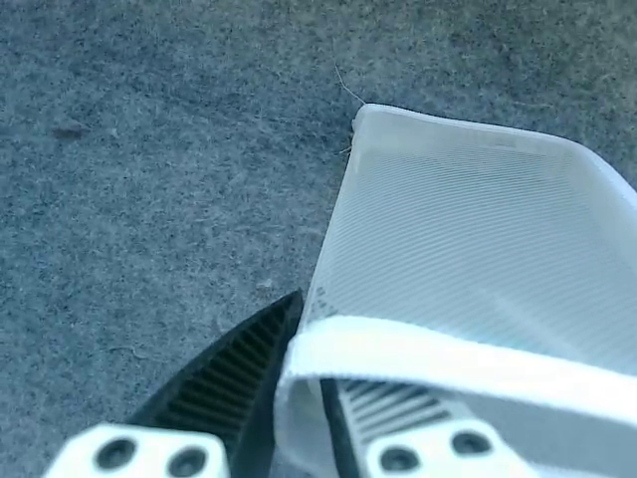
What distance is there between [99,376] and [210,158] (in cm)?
14.9

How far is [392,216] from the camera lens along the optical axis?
0.253m

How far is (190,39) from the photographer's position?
27.7 cm

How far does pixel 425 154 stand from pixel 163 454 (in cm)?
22.7

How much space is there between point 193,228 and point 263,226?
0.043 metres

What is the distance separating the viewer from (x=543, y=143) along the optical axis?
269mm

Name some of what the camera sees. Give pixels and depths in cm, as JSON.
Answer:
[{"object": "translucent pouch", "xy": [468, 259], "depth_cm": 24.8}]

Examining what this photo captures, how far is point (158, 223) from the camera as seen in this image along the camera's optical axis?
275mm

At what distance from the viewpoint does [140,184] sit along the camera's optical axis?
0.905ft

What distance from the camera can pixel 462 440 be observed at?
0.245 ft

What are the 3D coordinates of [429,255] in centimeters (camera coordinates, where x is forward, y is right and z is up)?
(24.7, 6.2, -0.8)

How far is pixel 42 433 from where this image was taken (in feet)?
0.903

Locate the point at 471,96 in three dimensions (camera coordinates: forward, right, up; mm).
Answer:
(274, 93, 87)

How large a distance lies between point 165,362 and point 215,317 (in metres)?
0.041

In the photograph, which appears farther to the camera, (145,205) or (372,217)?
(145,205)

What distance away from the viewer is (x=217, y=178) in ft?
0.903
